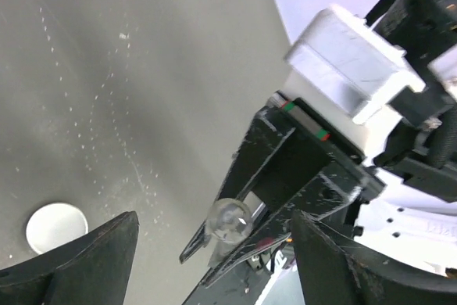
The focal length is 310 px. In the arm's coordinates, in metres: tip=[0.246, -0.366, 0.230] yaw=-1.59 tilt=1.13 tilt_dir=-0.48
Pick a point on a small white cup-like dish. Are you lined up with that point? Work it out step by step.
Small white cup-like dish: at (58, 222)
Where the gripper would land, going straight down: (75, 211)
Gap right in the picture ≈ -0.014 m
Gap up in the picture ≈ -0.011 m
Picture right, in the arm's axes = (cos(yaw), sin(yaw)) = (cos(-1.59), sin(-1.59)) = (-0.019, -1.000)
Picture up, in the arm's axes = (-sin(yaw), cos(yaw)) = (1.000, -0.019)
Move = gap right × picture right + gap up × picture up = -0.014 × (-0.019, -1.000) + (-0.011) × (1.000, -0.019) = (-0.011, 0.014) m
New position = tip + move = (0.246, -0.366) + (-0.011, 0.014) = (0.235, -0.352) m
Distance to move = √((-0.011)² + 0.014²) = 0.018 m
Lined up (within 0.02 m)? 0.018 < 0.02, so yes
